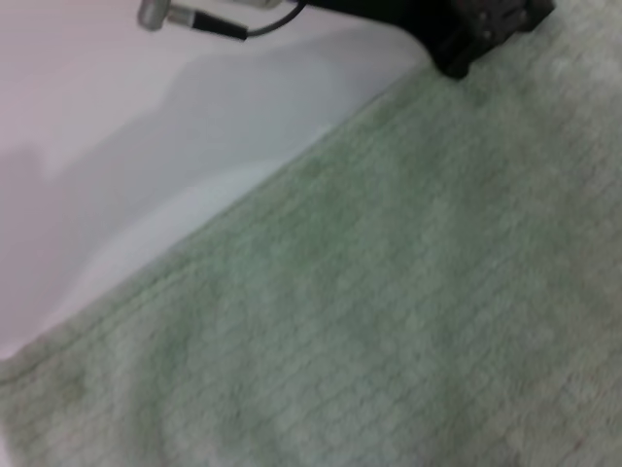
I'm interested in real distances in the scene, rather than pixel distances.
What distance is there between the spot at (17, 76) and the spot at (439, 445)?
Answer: 330 mm
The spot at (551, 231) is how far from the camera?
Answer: 249 mm
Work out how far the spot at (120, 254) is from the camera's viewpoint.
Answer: 307 mm
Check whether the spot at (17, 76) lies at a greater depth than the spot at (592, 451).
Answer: yes
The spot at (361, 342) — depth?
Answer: 251 mm
